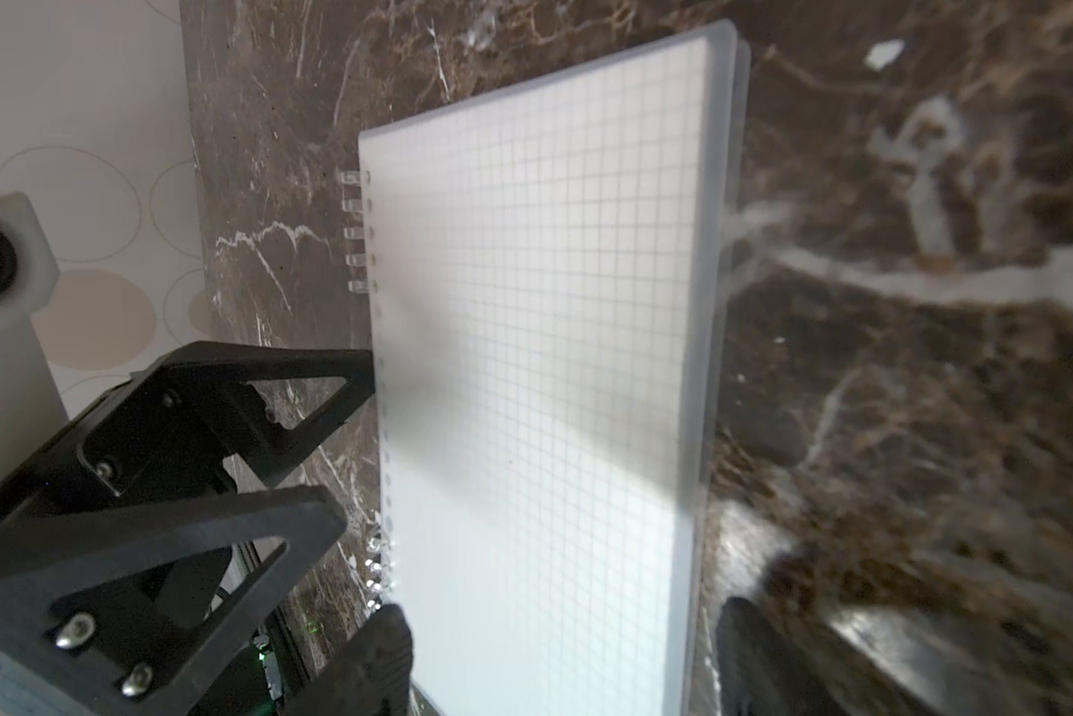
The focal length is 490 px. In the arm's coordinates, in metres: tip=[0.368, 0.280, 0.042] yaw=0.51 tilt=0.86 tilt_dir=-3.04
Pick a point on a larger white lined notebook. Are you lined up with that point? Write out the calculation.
Larger white lined notebook: pixel (546, 195)
Where the gripper would land if it went straight down: (655, 567)
Offset right in the image ≈ -0.035 m
Offset up in the image ≈ 0.081 m
Image right, in the arm's axes = (cos(yaw), sin(yaw)) = (cos(0.51), sin(0.51)) = (0.873, 0.488)
Image up, in the arm's axes = (-sin(yaw), cos(yaw)) = (-0.488, 0.873)
Move = offset right × image right + offset up × image up = -0.035 × (0.873, 0.488) + 0.081 × (-0.488, 0.873) = (-0.070, 0.054) m
Goal = tip + move = (0.368, 0.280) + (-0.070, 0.054) = (0.298, 0.334) m
Length of the move = √((-0.070)² + 0.054²) = 0.088 m
Lined up (within 0.02 m)? 0.088 ≥ 0.02, so no
